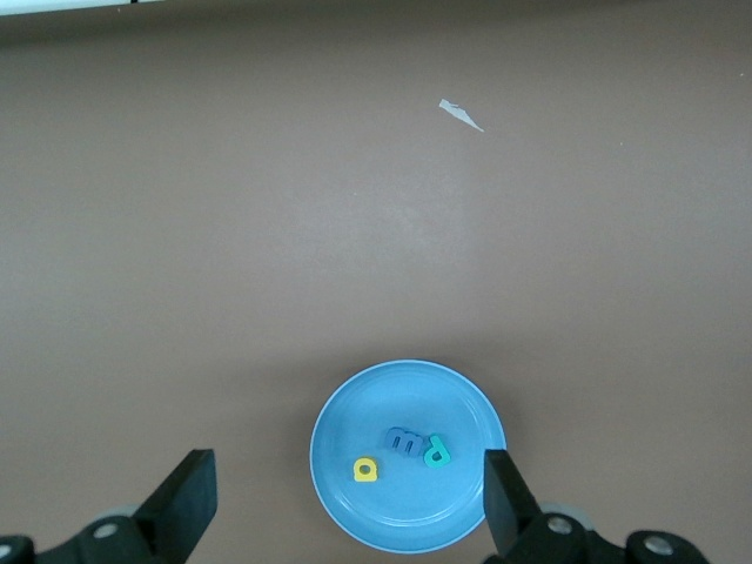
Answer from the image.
Need the left-right offset of the blue plate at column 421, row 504 wrt the fingertips.
Answer:
5.3 cm to the right
How far ahead of the fingertips is the blue plate, measured along the gripper's pointing direction?
Answer:
29.4 cm
Robot, how far up or down in your own frame do you need to shift to line up with the blue plate?
Answer:
19.1 cm down
